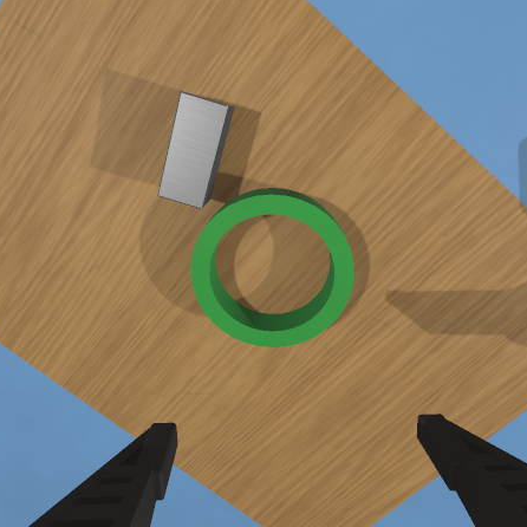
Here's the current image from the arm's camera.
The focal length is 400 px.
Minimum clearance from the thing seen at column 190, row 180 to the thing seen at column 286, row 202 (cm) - 0.8cm
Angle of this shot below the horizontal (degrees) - 70°
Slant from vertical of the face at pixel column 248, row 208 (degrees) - 90°
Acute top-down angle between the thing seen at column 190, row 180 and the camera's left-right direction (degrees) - 73°
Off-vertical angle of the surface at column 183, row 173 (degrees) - 90°
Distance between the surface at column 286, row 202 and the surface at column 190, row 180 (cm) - 5.6cm
